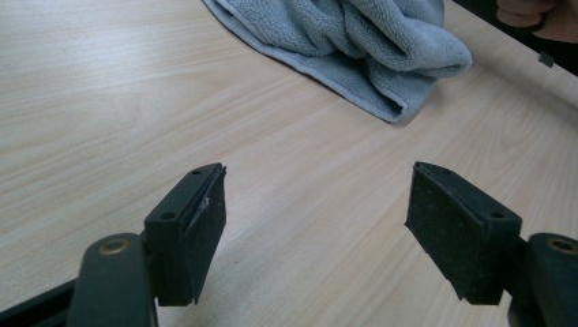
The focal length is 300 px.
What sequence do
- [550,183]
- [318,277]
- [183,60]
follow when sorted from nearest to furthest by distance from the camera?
[318,277], [183,60], [550,183]

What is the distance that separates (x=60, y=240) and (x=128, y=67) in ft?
0.39

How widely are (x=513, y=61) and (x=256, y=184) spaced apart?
17.92 inches

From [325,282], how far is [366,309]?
0.02m

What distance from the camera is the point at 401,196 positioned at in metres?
0.20

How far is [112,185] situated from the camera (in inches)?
5.61

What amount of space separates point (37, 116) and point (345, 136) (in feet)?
0.60

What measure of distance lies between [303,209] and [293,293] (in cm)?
4.7

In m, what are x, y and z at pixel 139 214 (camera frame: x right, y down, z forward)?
(-0.070, 0.024, 0.139)

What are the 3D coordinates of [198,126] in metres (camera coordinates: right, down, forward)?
(-0.056, -0.023, 0.181)

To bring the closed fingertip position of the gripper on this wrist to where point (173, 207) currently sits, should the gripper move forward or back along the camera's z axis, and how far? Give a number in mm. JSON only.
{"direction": "back", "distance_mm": 42}

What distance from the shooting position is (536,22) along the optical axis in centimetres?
30.5

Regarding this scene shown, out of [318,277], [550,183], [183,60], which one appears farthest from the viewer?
[550,183]

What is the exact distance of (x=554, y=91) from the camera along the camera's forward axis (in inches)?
15.65

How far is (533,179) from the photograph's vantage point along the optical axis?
0.27m

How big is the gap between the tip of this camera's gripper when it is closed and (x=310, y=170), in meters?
0.08

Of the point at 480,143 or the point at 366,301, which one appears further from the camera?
the point at 480,143

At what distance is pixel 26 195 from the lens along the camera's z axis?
128mm

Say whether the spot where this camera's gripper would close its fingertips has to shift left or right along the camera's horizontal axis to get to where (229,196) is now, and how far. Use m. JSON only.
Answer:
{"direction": "left", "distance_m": 0.042}

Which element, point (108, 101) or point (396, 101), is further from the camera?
point (396, 101)

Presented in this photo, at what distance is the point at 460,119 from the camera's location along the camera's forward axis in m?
0.29

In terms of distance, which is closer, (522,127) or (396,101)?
(396,101)

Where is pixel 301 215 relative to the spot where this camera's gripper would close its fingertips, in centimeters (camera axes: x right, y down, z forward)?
(-0.2, 2.2, 5.4)

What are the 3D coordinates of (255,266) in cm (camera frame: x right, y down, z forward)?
(-1.6, 4.9, 14.2)

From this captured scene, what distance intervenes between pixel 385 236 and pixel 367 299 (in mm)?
41

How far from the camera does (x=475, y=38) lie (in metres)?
0.43

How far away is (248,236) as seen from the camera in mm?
150
